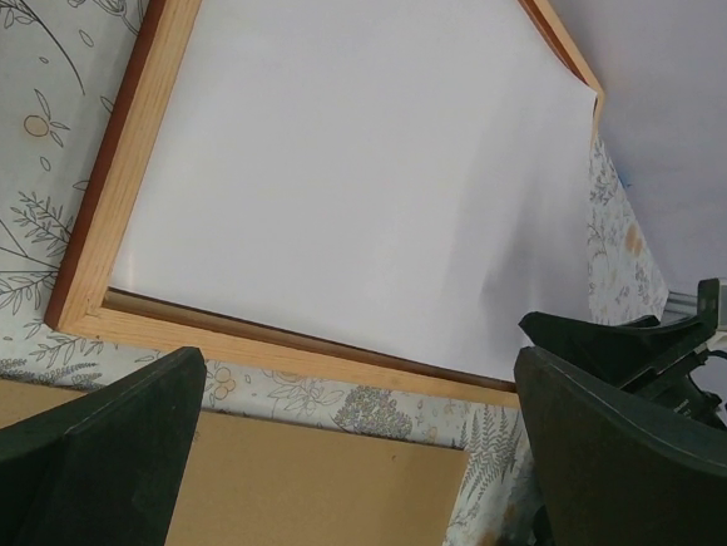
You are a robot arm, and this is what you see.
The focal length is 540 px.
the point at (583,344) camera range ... 15.4 inches
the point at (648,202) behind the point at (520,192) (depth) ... 8.3 inches
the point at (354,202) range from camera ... 13.5 inches
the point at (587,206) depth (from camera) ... 24.0 inches
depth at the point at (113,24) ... 9.0 inches
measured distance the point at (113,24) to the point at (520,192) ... 14.4 inches
